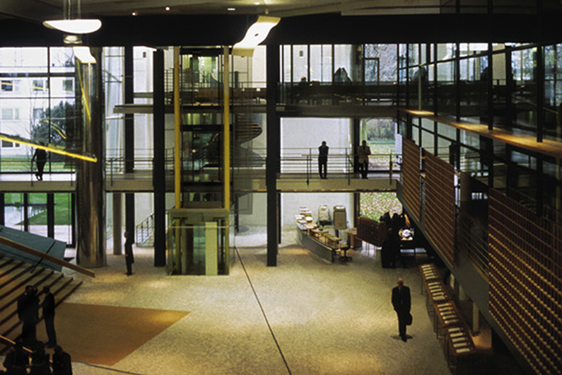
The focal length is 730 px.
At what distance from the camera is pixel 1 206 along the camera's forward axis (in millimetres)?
25766

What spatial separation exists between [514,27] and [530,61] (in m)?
1.53

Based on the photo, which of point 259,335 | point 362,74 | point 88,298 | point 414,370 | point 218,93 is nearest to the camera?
point 414,370

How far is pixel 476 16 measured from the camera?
1295cm

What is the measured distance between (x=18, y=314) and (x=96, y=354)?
5.84 feet

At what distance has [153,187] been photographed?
2205cm

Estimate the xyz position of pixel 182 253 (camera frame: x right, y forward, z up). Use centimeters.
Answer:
(-277, 2070, -187)

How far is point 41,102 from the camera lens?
991 inches

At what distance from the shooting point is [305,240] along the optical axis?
958 inches

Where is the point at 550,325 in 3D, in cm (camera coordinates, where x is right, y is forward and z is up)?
(286, 778, -146)

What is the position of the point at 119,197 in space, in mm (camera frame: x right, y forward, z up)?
(-5338, 24188, -315)

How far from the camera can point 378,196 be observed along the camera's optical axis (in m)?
26.9

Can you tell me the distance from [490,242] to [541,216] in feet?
4.25

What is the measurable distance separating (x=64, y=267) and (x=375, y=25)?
1183cm

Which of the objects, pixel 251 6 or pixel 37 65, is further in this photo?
pixel 37 65

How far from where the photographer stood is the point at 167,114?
24.3 m

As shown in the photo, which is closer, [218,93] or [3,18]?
[3,18]

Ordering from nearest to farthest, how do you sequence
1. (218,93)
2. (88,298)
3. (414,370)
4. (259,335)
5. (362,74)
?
(414,370), (259,335), (88,298), (218,93), (362,74)

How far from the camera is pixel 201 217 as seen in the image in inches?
815

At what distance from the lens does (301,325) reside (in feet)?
51.1

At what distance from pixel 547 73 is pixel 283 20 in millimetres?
8139

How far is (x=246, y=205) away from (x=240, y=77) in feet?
19.1

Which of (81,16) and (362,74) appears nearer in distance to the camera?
(81,16)
